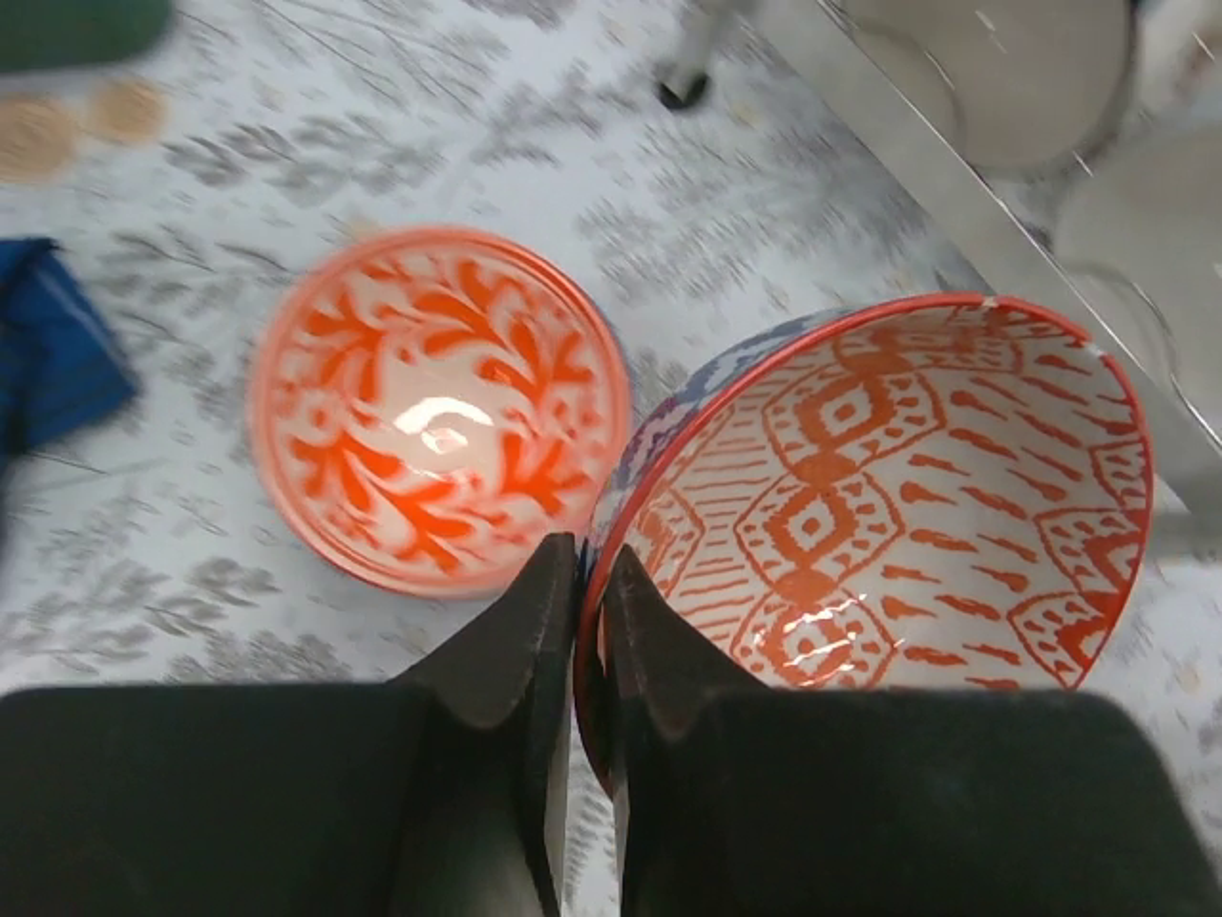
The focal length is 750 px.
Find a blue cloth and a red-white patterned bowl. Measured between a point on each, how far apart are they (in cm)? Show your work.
Blue cloth: pixel (65, 373), depth ≈ 26.8 cm
Red-white patterned bowl: pixel (443, 409), depth ≈ 25.6 cm
Difference across the image ≈ 14.1 cm
Depth difference = 26.8 − 25.6 = 1.2 cm
Straight-line distance = √(difference across the image² + depth difference²) = √(14.1² + 1.2²) = 14.2 cm
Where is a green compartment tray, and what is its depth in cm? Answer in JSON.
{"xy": [44, 33], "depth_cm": 27.4}
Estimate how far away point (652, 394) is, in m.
0.31
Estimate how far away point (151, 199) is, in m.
0.29
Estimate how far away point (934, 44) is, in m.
0.27
